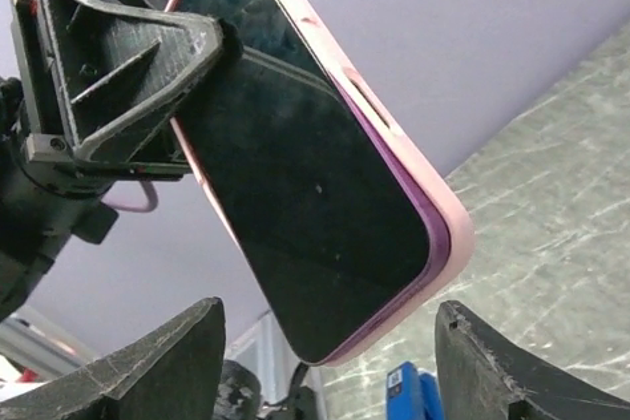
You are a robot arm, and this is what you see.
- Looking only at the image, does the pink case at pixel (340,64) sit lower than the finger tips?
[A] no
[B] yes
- A
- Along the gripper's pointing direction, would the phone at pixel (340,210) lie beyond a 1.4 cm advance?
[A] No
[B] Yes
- B
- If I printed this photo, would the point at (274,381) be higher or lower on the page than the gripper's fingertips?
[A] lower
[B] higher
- A
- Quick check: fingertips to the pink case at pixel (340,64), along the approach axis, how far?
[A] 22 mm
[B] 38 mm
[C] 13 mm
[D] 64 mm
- D
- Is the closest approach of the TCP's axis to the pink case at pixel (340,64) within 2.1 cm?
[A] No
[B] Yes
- A
